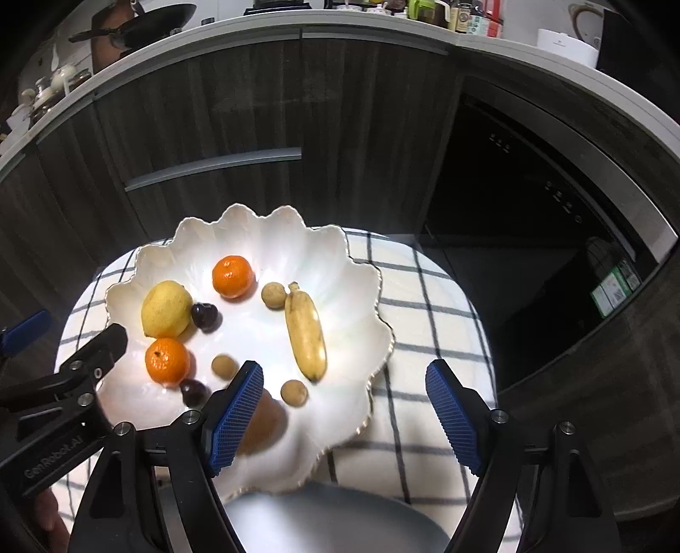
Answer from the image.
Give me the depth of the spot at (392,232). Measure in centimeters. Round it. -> I'd say 92 cm.
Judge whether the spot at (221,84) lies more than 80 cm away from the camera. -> No
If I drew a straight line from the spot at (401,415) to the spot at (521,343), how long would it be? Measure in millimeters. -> Somewhere around 376 mm.
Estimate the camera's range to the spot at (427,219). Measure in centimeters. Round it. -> Approximately 83 cm.
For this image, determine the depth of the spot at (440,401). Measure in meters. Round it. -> It's roughly 0.09 m from the lens.
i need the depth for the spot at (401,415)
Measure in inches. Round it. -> Around 9 in.
